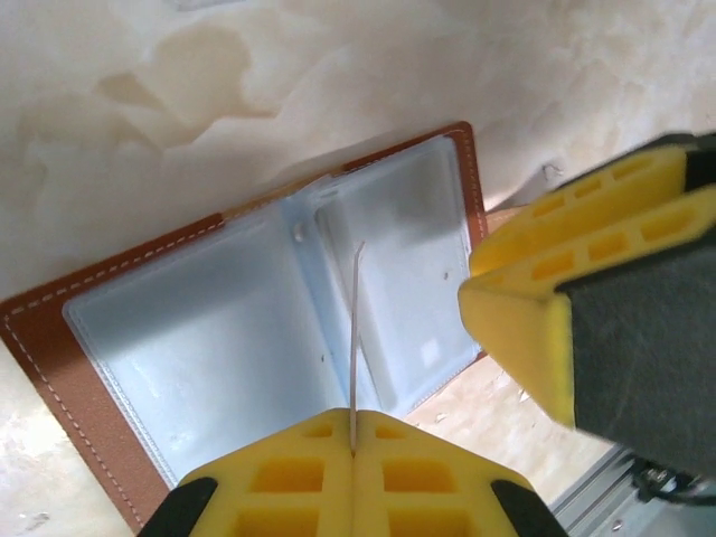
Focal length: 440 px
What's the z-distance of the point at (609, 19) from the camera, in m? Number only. 0.199
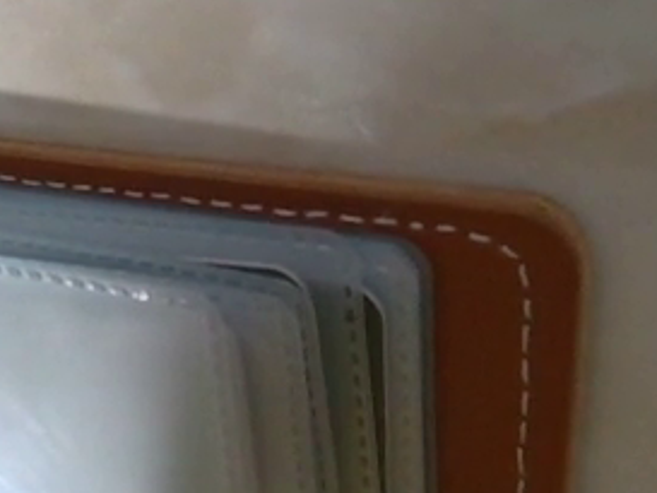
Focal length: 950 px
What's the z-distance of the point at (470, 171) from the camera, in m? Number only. 0.075
